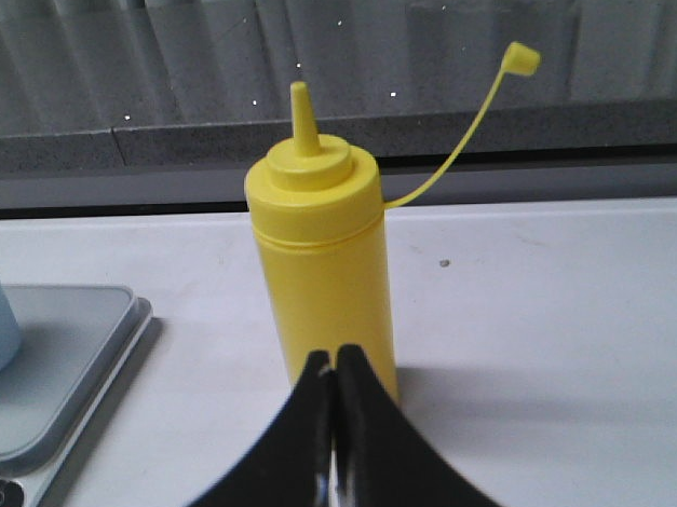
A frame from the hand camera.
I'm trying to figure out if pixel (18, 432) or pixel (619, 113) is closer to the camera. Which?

pixel (18, 432)

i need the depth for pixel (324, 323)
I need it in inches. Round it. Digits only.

9

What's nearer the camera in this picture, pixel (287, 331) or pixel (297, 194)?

pixel (297, 194)

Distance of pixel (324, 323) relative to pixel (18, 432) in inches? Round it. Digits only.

8

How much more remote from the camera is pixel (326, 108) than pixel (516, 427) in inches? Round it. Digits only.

7

